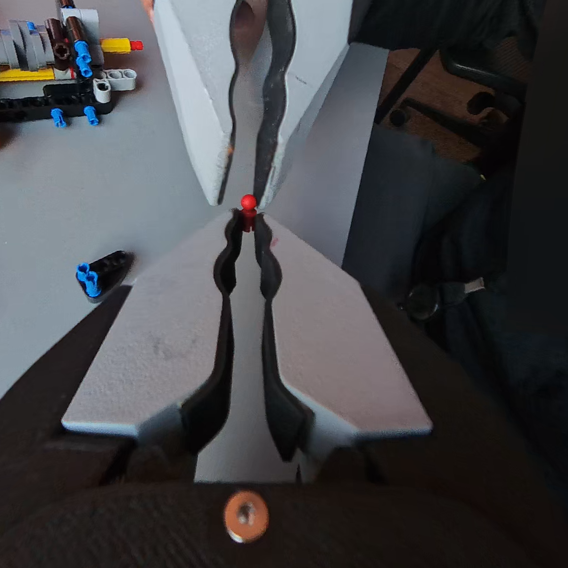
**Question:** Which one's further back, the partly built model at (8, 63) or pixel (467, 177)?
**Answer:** Pixel (467, 177) sits farther back.

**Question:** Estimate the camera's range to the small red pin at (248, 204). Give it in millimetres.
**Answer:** Maybe 133 millimetres.

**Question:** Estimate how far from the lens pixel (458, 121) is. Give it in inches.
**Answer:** Estimated at 46.7 inches.

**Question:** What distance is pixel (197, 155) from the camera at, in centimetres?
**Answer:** About 12.4 centimetres.

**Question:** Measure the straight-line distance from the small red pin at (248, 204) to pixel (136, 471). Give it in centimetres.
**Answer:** Roughly 9.4 centimetres in a straight line.

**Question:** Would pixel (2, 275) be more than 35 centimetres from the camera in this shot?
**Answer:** no

